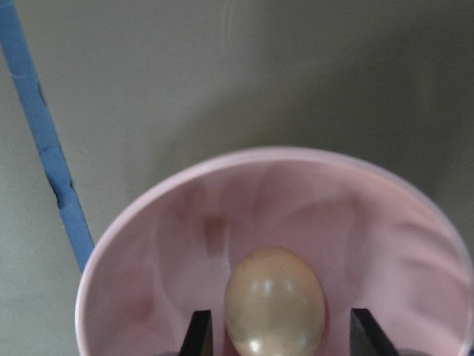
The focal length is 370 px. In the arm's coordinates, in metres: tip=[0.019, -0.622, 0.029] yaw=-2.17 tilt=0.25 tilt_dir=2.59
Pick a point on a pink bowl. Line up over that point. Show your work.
Pink bowl: at (383, 251)
Spot straight below the gripper: (279, 329)
Offset right in the image ≈ 0.042 m
Offset up in the image ≈ 0.036 m
Image right, in the arm's axes = (cos(yaw), sin(yaw)) = (cos(-2.17), sin(-2.17)) = (-0.564, -0.826)
Image up, in the arm's axes = (-sin(yaw), cos(yaw)) = (0.826, -0.564)
Move = offset right · image right + offset up · image up = 0.042 · (-0.564, -0.826) + 0.036 · (0.826, -0.564) = (0.006, -0.055) m
Target = tip + move = (0.019, -0.622) + (0.006, -0.055) = (0.025, -0.677) m
Length of the move = √(0.006² + (-0.055)²) = 0.055 m
Already lined up (within 0.02 m)? 0.055 ≥ 0.02, so no
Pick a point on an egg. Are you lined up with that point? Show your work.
Egg: at (274, 294)
Spot straight below the gripper: (279, 329)
Offset right in the image ≈ -0.003 m
Offset up in the image ≈ 0.024 m
Image right, in the arm's axes = (cos(yaw), sin(yaw)) = (cos(-2.17), sin(-2.17)) = (-0.564, -0.826)
Image up, in the arm's axes = (-sin(yaw), cos(yaw)) = (0.826, -0.564)
Move = offset right · image right + offset up · image up = -0.003 · (-0.564, -0.826) + 0.024 · (0.826, -0.564) = (0.022, -0.011) m
Target = tip + move = (0.019, -0.622) + (0.022, -0.011) = (0.041, -0.633) m
Length of the move = √(0.022² + (-0.011)²) = 0.025 m
Lined up (within 0.02 m)? 0.025 ≥ 0.02, so no
